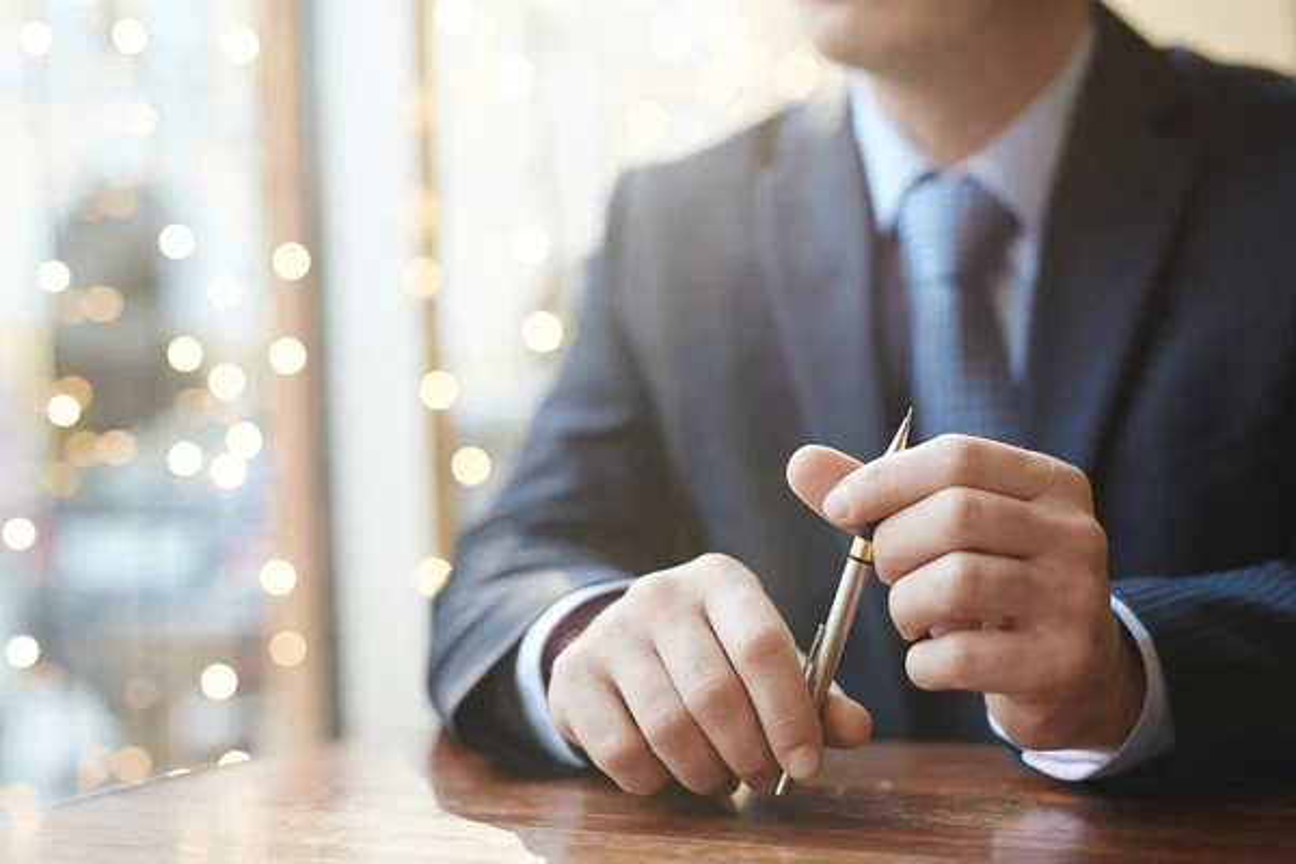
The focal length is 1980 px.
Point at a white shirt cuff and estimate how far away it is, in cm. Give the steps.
Location: (536, 675)
Edges: (541, 744), (567, 595)
Size in the image = √((567 − 541)² + (744 − 595)²) = 151 px
True size ≈ 6.5 cm
Depth = focal length × true size ÷ size in the image = 1980 × 6.5 ÷ 151 = 85.2 cm
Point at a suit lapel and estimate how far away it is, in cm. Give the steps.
Location: (830, 363)
Edges: (800, 109), (882, 735)
Size in the image = √((882 − 800)² + (735 − 109)²) = 631 px
True size ≈ 34.2 cm
Depth = focal length × true size ÷ size in the image = 1980 × 34.2 ÷ 631 = 107.3 cm
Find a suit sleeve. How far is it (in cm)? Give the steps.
Location: (558, 513)
Edges: (471, 746), (631, 176)
Size in the image = √((631 − 471)² + (746 − 176)²) = 592 px
True size ≈ 31.6 cm
Depth = focal length × true size ÷ size in the image = 1980 × 31.6 ÷ 592 = 105.7 cm
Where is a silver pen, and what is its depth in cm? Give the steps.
Location: (841, 608)
Edges: (780, 793), (910, 409)
Size in the image = √((910 − 780)² + (793 − 409)²) = 405 px
True size ≈ 15.1 cm
Depth = focal length × true size ÷ size in the image = 1980 × 15.1 ÷ 405 = 73.8 cm
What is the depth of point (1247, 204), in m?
1.018
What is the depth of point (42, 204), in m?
1.387
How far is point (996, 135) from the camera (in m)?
1.081
